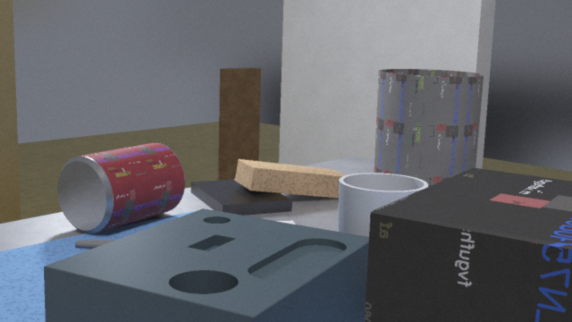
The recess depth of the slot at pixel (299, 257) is 0.005 metres.
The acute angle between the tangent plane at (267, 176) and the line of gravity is 0 deg.
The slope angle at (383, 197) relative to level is 89 deg.
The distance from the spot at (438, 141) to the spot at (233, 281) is 0.387 metres.
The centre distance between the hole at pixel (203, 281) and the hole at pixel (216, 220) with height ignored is 0.132 metres.
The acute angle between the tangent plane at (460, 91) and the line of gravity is 0 deg.
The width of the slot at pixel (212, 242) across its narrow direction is 0.017 metres.
